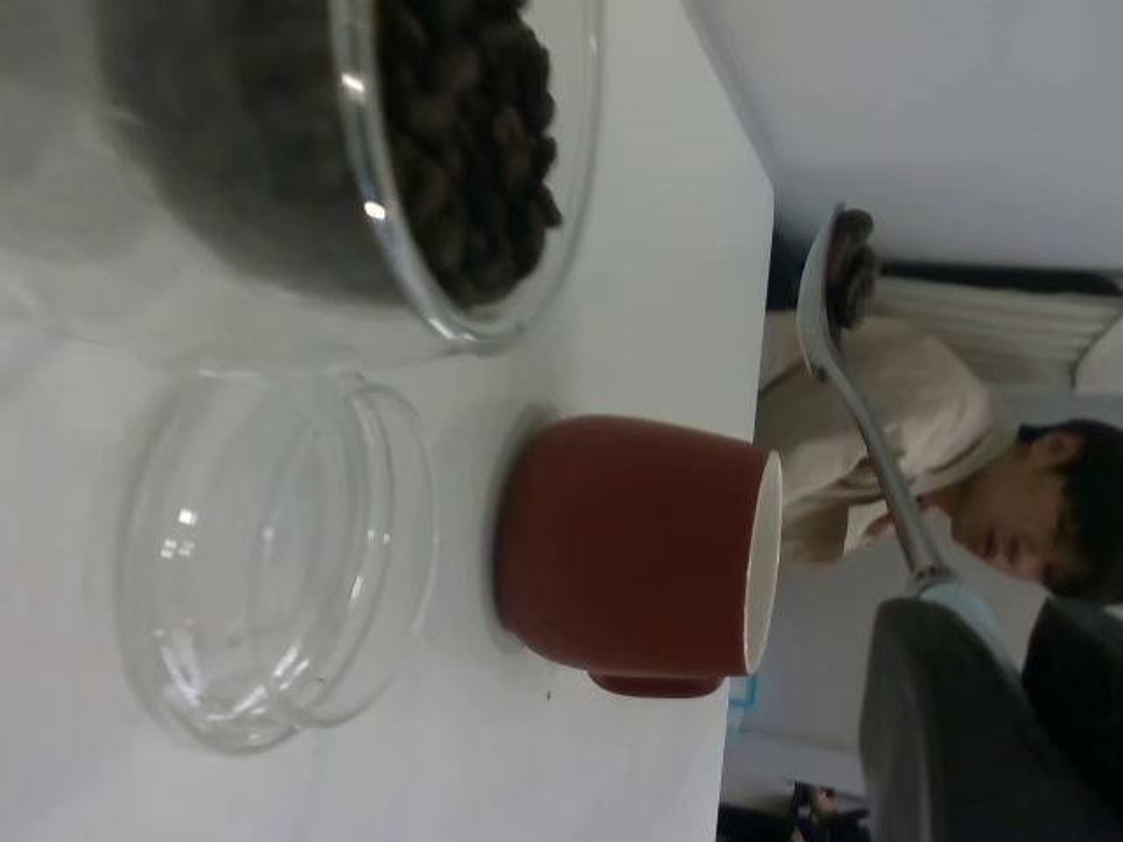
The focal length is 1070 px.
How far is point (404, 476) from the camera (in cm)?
30.3
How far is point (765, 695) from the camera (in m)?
1.568
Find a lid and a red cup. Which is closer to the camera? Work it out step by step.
Lid: pixel (274, 542), depth ≈ 24.4 cm
Red cup: pixel (637, 539), depth ≈ 34.3 cm
Depths: 24.4 < 34.3
Closer to the camera: lid
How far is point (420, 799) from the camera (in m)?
0.334
